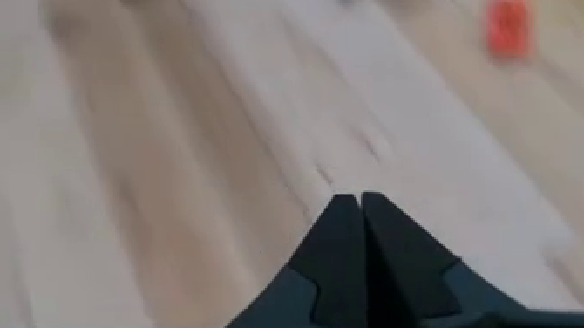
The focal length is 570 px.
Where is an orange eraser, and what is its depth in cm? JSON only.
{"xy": [508, 6], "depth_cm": 31.9}
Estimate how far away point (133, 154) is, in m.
0.278
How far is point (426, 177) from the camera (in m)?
0.266
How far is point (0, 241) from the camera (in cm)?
25.4
